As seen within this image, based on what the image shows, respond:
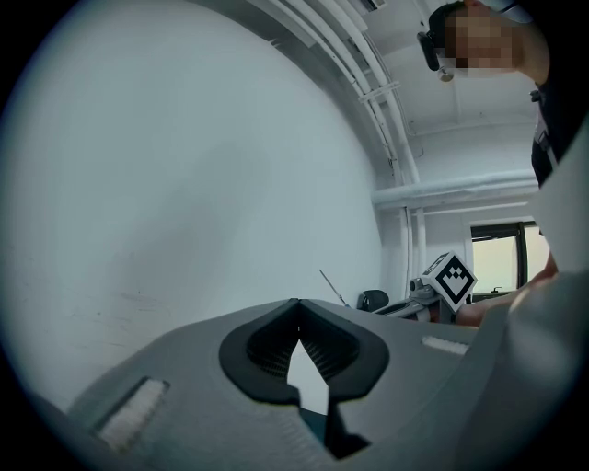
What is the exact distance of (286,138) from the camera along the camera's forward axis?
574 mm

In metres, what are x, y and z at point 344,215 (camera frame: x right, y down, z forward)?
(0.333, -0.123, 0.916)

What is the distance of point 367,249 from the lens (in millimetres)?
1241

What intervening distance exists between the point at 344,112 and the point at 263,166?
4.961 feet

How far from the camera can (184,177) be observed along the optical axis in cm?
29.7

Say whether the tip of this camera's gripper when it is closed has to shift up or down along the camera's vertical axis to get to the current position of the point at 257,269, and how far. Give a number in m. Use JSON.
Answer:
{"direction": "down", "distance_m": 0.067}

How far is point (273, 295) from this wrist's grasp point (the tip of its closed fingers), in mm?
415

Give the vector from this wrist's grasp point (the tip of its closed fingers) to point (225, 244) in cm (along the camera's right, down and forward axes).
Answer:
(-21.0, -2.3, 26.6)

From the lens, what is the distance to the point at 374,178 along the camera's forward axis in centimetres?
170.0

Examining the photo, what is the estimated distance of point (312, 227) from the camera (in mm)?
659

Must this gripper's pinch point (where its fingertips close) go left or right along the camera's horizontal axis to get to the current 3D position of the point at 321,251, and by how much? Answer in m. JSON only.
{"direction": "right", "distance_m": 0.124}

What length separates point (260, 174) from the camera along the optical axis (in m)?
0.473

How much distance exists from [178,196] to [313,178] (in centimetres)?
59.4

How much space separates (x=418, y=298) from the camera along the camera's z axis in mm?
183

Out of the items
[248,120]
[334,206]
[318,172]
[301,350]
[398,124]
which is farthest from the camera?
[398,124]

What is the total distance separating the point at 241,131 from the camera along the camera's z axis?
0.417 m

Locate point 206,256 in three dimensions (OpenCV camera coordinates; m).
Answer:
(-0.241, 0.061, 0.336)

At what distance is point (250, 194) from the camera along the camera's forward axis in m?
0.442

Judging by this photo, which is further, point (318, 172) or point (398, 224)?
point (398, 224)

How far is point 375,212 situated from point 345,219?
0.892 m

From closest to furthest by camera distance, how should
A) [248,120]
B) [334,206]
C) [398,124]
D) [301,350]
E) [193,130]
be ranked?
[193,130]
[248,120]
[301,350]
[334,206]
[398,124]

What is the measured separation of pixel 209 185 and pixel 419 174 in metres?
2.178

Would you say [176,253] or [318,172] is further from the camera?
[318,172]

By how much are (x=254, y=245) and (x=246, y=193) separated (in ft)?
0.562

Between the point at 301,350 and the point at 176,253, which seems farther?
the point at 301,350

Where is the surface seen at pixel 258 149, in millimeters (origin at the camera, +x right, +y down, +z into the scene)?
(-142, -317, 466)

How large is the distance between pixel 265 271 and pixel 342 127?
56.27 inches
